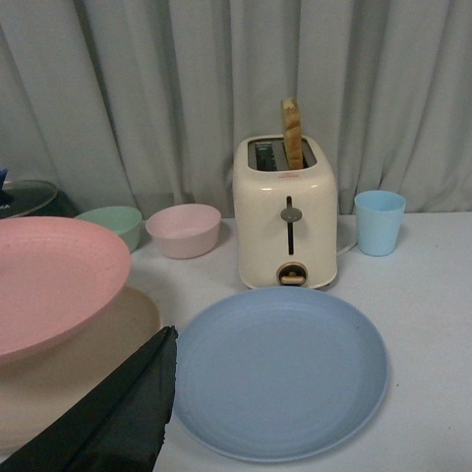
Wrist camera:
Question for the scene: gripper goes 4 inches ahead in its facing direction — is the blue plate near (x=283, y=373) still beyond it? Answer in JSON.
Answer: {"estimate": true}
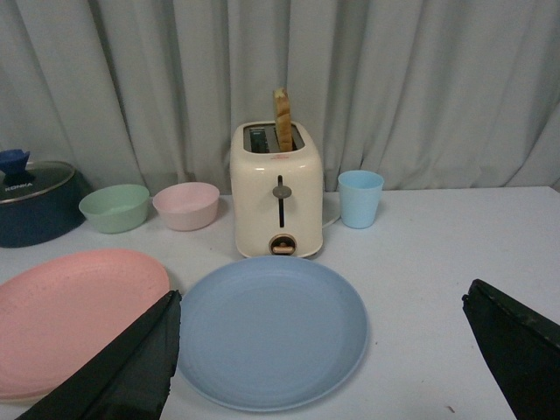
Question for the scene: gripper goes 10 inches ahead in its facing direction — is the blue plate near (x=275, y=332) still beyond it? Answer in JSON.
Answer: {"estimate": false}
